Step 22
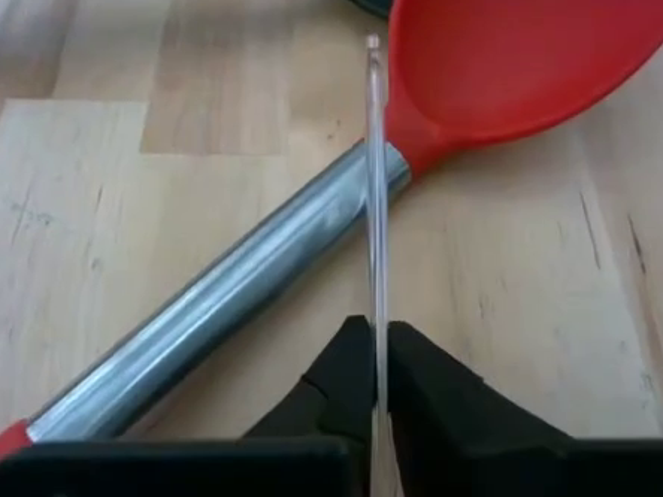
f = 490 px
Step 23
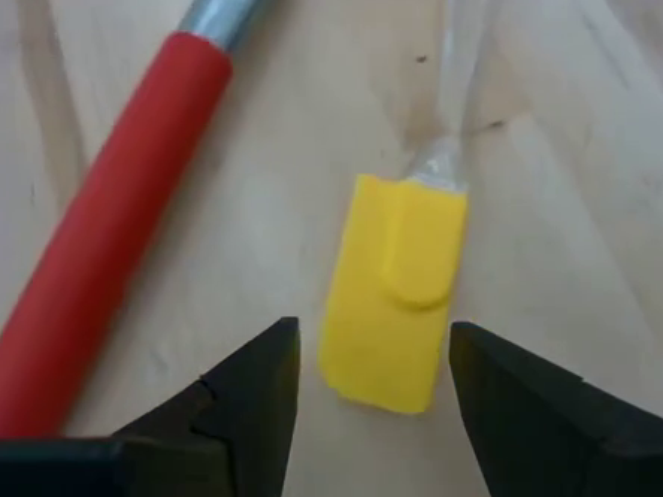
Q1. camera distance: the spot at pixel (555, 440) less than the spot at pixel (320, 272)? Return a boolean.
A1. true

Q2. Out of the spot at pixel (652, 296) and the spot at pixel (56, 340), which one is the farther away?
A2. the spot at pixel (652, 296)

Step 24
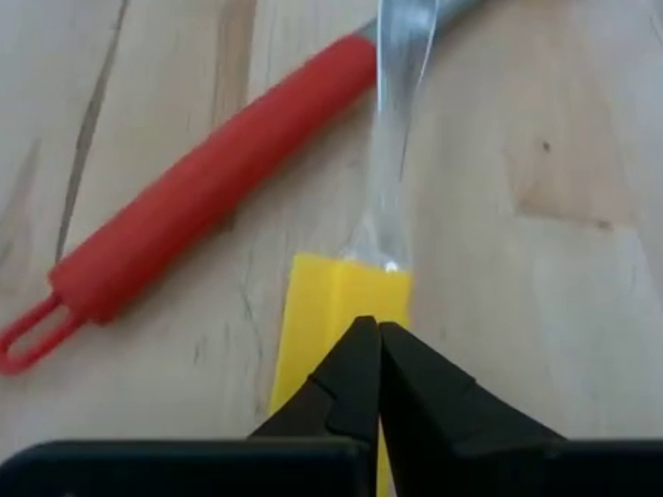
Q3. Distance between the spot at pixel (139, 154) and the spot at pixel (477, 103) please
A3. 11.7 cm

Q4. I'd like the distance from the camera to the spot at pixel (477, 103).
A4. 17.5 cm

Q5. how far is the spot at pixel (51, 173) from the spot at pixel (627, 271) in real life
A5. 17.8 cm

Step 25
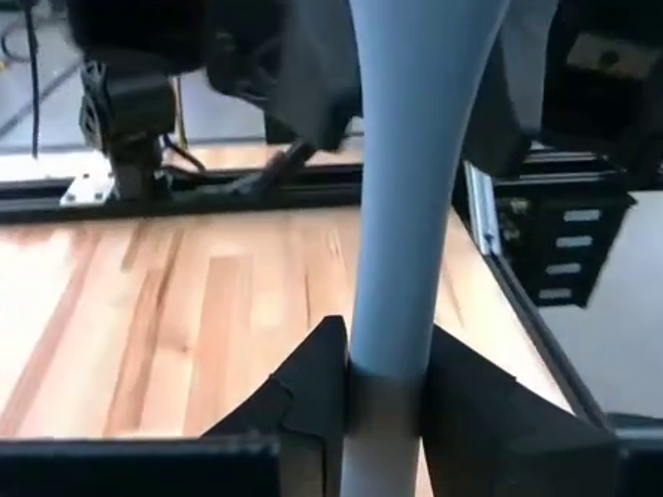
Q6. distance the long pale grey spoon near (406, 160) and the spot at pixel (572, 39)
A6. 10.5 cm

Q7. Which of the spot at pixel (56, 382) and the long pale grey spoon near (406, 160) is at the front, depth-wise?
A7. the long pale grey spoon near (406, 160)

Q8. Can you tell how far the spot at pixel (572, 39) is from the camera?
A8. 13.8 cm

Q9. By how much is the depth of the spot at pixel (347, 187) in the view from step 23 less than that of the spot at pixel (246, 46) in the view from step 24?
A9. 2.7 cm

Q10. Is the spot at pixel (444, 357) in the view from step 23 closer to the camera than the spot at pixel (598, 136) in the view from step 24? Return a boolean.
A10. true

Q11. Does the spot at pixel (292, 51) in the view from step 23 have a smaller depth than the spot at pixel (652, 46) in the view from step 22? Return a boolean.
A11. false

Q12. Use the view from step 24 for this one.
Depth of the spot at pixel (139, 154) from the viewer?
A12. 14.4 cm

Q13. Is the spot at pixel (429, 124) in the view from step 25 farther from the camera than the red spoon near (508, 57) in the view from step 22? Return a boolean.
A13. false

